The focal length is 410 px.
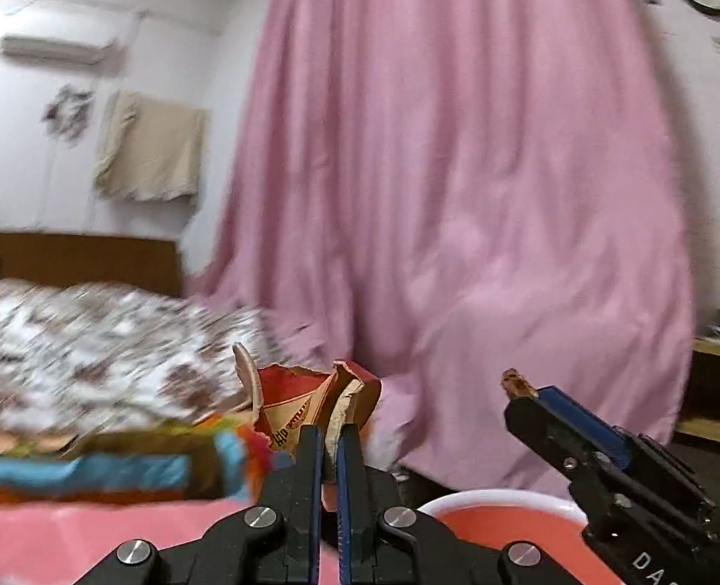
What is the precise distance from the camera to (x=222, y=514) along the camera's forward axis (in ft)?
1.097

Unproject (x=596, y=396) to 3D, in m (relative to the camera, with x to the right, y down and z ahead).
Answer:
(0.397, 0.161, 0.575)

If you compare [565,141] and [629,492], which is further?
[565,141]

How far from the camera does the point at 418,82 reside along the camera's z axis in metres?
1.149

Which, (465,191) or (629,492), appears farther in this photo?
(465,191)

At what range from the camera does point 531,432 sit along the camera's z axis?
0.482 ft

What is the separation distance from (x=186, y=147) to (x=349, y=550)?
9.667 ft

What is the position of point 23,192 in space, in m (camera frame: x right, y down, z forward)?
(-2.058, -0.700, 1.825)

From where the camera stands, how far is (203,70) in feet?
8.799

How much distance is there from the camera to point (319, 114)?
1.463 metres

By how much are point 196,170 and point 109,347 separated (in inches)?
76.37

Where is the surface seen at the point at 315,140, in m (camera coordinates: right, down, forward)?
(-0.162, -0.586, 1.475)

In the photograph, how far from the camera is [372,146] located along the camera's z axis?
145.1 centimetres

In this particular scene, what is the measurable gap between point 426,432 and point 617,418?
41.1 cm

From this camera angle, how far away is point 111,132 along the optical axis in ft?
6.974

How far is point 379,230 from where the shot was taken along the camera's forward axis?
4.485 ft

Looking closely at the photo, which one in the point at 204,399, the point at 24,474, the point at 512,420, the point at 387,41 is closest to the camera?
the point at 512,420

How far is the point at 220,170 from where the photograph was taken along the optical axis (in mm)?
2417

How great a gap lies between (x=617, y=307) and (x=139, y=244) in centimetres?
265.5

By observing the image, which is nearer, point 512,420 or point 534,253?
point 512,420

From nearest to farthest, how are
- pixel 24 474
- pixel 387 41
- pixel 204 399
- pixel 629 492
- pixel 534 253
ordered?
pixel 629 492, pixel 24 474, pixel 534 253, pixel 204 399, pixel 387 41

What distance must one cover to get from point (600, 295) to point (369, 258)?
892mm

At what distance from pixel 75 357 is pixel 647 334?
1.247 metres
